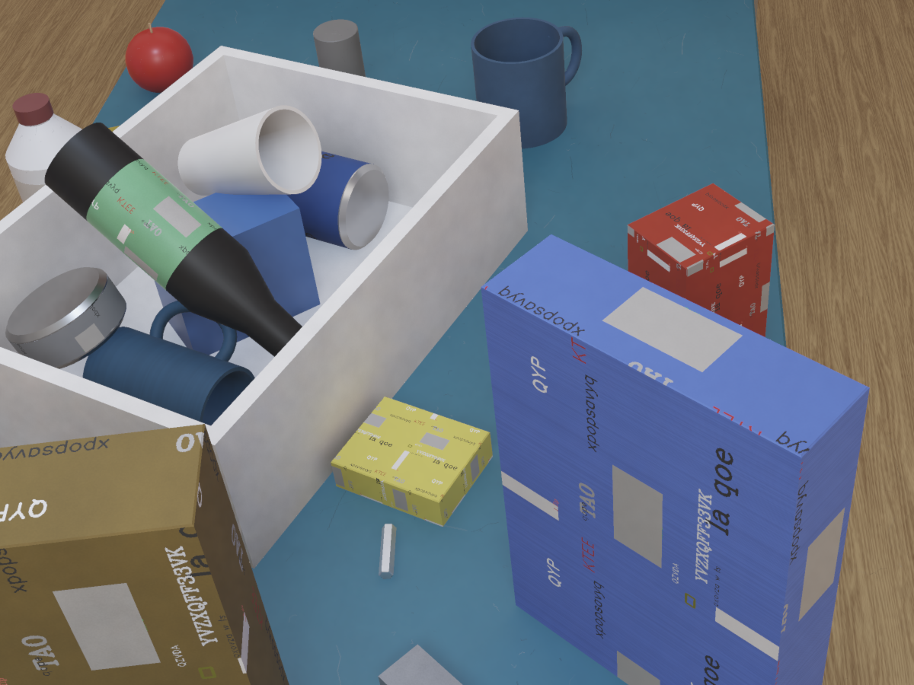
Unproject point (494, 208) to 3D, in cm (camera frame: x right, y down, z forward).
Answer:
(3.0, -10.7, 104.7)

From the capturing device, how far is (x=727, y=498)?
1.975ft

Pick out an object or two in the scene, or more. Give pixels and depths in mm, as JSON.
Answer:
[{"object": "can", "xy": [67, 317], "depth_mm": 925}, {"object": "mug", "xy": [526, 78], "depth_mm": 1161}]

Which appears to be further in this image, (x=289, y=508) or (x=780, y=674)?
(x=289, y=508)

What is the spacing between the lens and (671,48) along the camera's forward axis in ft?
4.33

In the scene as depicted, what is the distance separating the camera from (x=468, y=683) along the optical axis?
0.79m

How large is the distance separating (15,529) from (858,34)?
8.530 ft

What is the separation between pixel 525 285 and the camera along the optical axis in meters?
0.65

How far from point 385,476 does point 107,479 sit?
1.165 ft

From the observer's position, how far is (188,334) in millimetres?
1010

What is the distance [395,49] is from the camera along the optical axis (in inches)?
53.99

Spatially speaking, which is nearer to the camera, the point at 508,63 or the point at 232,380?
the point at 232,380

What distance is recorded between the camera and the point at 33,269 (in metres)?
1.02

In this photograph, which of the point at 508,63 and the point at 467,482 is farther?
the point at 508,63

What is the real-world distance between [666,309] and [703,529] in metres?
0.11

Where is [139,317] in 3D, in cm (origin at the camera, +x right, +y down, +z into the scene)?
(-26.2, -2.1, 107.6)

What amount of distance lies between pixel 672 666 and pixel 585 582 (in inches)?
2.61

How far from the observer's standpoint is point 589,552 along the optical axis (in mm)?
722
